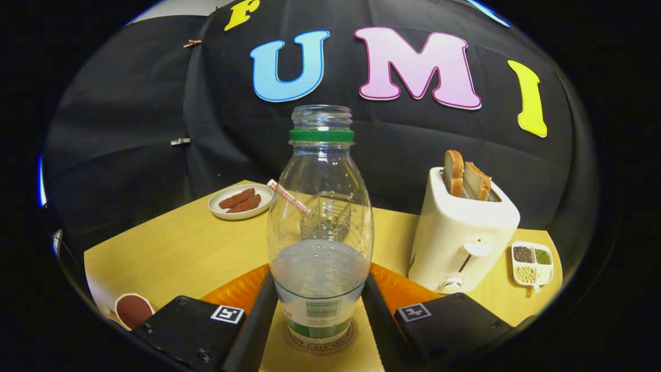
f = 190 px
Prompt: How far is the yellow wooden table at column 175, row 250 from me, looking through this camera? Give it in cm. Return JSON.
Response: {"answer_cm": 30.5}

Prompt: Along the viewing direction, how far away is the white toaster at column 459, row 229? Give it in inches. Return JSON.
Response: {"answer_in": 6.5}

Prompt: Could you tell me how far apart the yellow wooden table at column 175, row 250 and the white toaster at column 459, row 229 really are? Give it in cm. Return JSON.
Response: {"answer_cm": 52.0}

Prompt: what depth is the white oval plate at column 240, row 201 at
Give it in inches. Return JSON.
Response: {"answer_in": 19.9}

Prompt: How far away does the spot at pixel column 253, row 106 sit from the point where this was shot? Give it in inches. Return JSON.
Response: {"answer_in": 25.2}

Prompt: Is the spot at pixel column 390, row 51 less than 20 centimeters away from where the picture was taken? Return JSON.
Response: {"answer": false}

